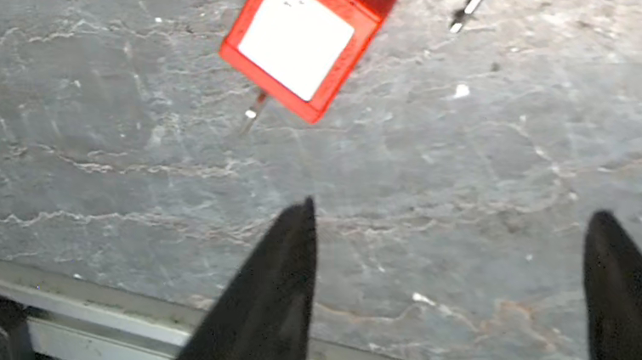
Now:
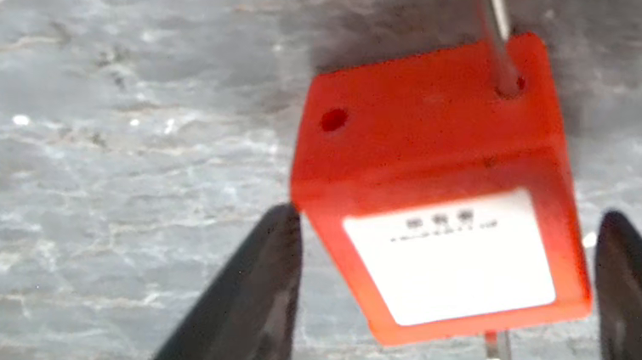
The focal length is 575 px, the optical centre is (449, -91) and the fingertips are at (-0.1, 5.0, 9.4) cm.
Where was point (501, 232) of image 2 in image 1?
[324, 40]
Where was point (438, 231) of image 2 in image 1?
[304, 15]
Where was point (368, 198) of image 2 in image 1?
out of view
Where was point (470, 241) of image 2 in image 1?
[309, 32]
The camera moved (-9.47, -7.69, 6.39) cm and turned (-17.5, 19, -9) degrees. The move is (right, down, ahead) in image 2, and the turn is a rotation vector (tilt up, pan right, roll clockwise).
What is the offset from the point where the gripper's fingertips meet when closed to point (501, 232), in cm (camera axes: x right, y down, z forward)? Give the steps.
Match in image 1: (324, 40)
Lens distortion: small
Corrected for the turn = (324, 40) rotated by (17.5, -19, 9) degrees = (96, -173)
Disparity in x = 96 - 501 = -405 px
Pixels from centre = 96 - 449 = -353 px
Depth = (focal length * move right - pixels from centre * move ahead) / disparity = (575 * (-9.47) - (-353) * 6.39) / (-405) = (-5445.25 - (-2255.67)) / (-405) = -3189.58 / (-405) = 7.9 cm
Right of the camera ≈ 0.7 cm
Down from the camera ≈ 4.2 cm
From the fingertips = (right, down, depth) - fingertips = (0.7, 4.2, 7.9) - (-0.1, 5.0, 9.4) = (0.8, -0.8, -1.5) cm
Would the fingertips close on that exact spot? maybe
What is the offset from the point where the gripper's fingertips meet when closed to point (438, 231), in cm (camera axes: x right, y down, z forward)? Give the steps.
Match in image 1: (304, 15)
Lens distortion: small
Corrected for the turn = (304, 15) rotated by (17.5, -19, 9) degrees = (71, -205)
Disparity in y = -205 - 231 = -436 px
Pixels from centre = -205 - (-91) = -114 px
Depth = (focal length * move down - pixels from centre * move ahead) / disparity = (575 * (-7.69) - (-114) * 6.39) / (-436) = (-4421.75 - (-728.46)) / (-436) = -3693.29 / (-436) = 8.5 cm
Right of the camera ≈ -0.1 cm
Down from the camera ≈ 4.5 cm
From the fingertips = (right, down, depth) - fingertips = (-0.1, 4.5, 8.5) - (-0.1, 5.0, 9.4) = (0.0, -0.5, -0.9) cm
Would the fingertips close on that exact spot? yes
